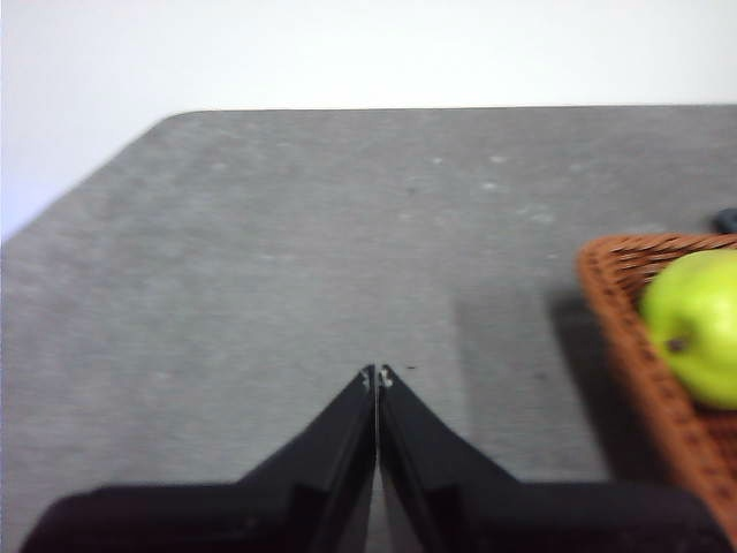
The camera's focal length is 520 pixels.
How far off is the green apple at x=697, y=323 from whoever took this picture?
225 millimeters
How far away does the basket at x=622, y=334 sit from the point where this was shot?
226 millimeters
What's the z-distance of the spot at pixel x=709, y=115 from the camera?
682 millimeters
Quick one: depth of the spot at pixel x=527, y=432?
263 millimeters
How far off is the spot at pixel x=43, y=532 from whoever took this picture?
52 millimeters
Range to the spot at pixel x=259, y=227?
449 millimeters
What distance separates the green apple at x=697, y=323 from the basket at x=622, y=334?
32 millimeters
Identify the one closer to the camera: the spot at pixel x=616, y=196 or the spot at pixel x=245, y=425.
The spot at pixel x=245, y=425
